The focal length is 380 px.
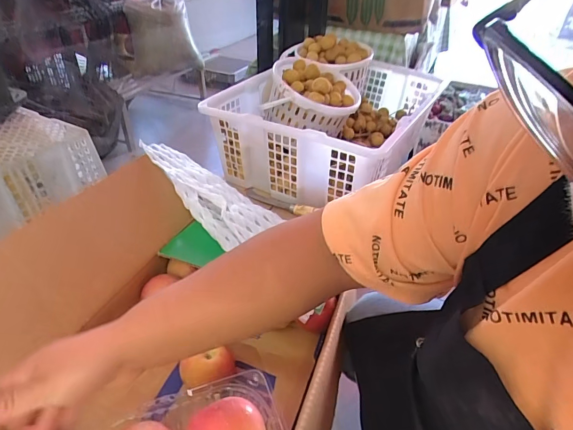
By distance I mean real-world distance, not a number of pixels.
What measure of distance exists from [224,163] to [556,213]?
60.3 cm

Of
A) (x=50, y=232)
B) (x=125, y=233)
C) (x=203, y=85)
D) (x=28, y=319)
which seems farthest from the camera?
(x=203, y=85)

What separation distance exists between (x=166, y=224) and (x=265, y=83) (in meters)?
0.35

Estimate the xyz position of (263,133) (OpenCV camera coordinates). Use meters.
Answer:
(-0.038, -0.134, 0.622)

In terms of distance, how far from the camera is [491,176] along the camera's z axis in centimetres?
23.7

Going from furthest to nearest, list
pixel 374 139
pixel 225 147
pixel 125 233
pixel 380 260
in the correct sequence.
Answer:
pixel 374 139 → pixel 225 147 → pixel 125 233 → pixel 380 260

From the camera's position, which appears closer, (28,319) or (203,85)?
(28,319)

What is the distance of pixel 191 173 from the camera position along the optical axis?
0.66 metres

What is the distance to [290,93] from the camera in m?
0.64

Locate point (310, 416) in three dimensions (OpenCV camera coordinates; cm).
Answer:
(2.6, 22.1, 41.3)

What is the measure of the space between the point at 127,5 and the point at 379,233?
1851mm

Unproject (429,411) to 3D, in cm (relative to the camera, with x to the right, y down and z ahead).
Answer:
(10.3, 14.2, 27.3)

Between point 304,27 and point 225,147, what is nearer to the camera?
point 225,147

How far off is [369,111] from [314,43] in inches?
7.45

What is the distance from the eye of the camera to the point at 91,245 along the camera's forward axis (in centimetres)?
54.3

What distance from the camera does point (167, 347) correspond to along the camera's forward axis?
0.32m

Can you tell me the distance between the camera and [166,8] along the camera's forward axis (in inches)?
77.79

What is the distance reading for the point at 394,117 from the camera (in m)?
0.85

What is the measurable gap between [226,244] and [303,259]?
0.28 metres

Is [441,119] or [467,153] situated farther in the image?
[441,119]

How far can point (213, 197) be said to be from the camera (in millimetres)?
626

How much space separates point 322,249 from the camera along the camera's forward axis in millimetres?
337

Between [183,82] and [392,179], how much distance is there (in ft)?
7.12
